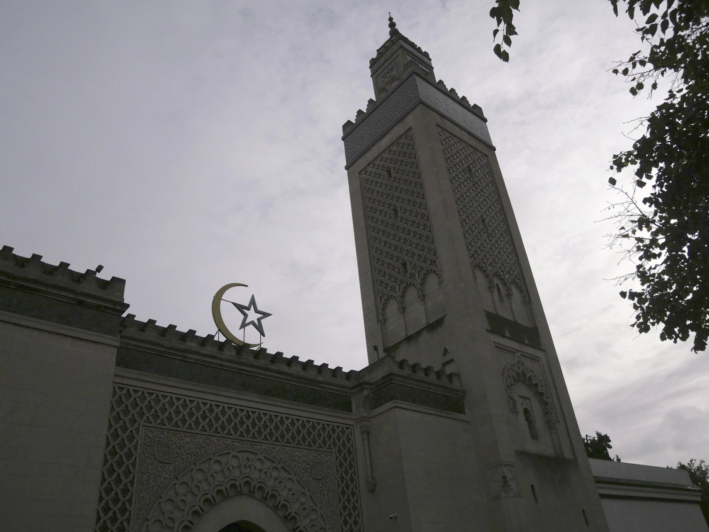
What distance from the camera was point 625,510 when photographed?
51.0ft

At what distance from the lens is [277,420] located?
9.90 m

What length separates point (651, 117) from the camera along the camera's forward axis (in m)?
7.12

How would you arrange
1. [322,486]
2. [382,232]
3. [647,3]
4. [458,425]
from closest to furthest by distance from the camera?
[647,3] < [322,486] < [458,425] < [382,232]

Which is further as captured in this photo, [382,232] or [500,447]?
[382,232]

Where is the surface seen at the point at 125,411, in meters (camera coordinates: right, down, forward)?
(-3.28, 2.08, 8.22)

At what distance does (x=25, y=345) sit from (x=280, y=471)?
4380 mm

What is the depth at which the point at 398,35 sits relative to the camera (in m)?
19.3

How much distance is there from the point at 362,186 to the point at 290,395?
338 inches

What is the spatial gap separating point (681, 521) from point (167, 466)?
16307 millimetres

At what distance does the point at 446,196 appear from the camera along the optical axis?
14.6 metres

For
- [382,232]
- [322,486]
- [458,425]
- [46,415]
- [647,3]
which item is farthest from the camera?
[382,232]

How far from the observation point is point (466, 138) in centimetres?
1717

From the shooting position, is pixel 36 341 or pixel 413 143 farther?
pixel 413 143

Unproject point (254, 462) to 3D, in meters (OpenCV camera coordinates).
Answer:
(-1.60, 3.14, 9.20)

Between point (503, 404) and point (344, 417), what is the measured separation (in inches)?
140

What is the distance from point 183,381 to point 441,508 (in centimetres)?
512

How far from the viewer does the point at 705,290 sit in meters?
7.02

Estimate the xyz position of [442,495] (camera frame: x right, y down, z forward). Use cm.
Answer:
(161, 419, 1047)

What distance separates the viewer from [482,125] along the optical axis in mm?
18436

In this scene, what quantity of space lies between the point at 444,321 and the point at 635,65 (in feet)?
23.7

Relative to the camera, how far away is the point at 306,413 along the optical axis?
34.2ft

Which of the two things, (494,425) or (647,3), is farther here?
(494,425)
